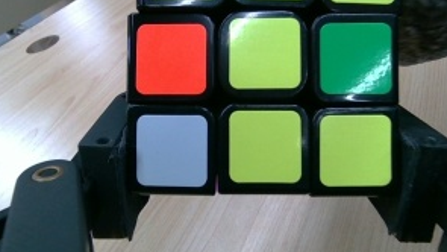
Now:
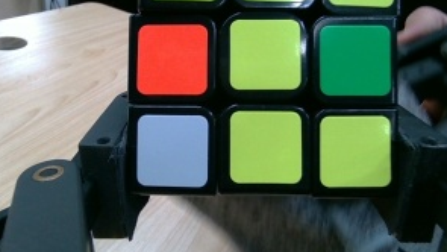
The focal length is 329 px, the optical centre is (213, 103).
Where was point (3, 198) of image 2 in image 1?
hidden
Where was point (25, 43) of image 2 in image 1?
[57, 40]
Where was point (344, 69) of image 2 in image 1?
moved
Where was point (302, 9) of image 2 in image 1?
moved
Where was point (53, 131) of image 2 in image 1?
[88, 114]
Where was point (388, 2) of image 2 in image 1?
moved
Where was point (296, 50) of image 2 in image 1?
moved
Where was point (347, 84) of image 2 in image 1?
moved
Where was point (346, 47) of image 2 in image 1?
moved
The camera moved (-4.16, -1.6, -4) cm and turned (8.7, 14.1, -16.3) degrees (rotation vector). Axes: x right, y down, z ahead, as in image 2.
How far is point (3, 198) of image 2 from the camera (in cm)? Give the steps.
Match in image 1: hidden, so can't triangulate
Depth by eye ≈ 23.8 cm
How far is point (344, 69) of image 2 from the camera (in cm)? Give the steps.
Match in image 1: it moved, so can't triangulate
Depth by eye ≈ 7.7 cm
